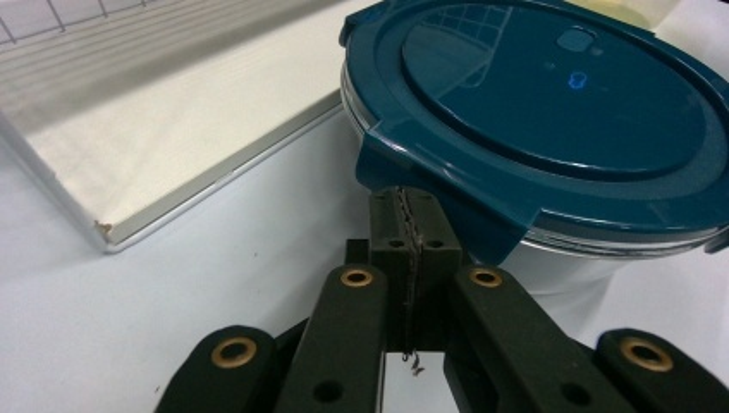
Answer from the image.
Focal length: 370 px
> So how far is the spot at (x=83, y=114) from the teal lid seen at (x=551, y=110)?
20.5 cm.
> How far is the teal lid seen at (x=551, y=110) from me, looking through this camera?
11.7 cm.
> What is the depth value of the spot at (x=368, y=18)?
15.7 cm.
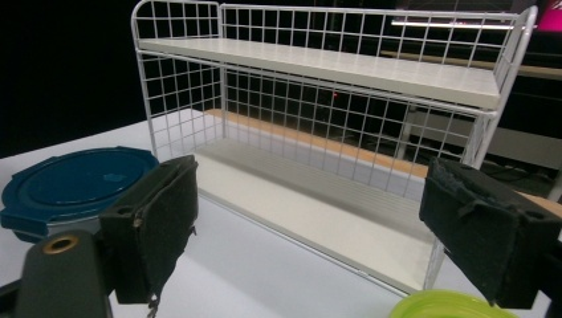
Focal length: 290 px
> So how far is the spot at (x=422, y=228) from the spot at (x=232, y=261)?
22.9 cm.
> How far is the spot at (x=232, y=261) from me, looking through this camera?
30.7 cm.
> What is the depth value of the spot at (x=544, y=61)?
99.1 cm.
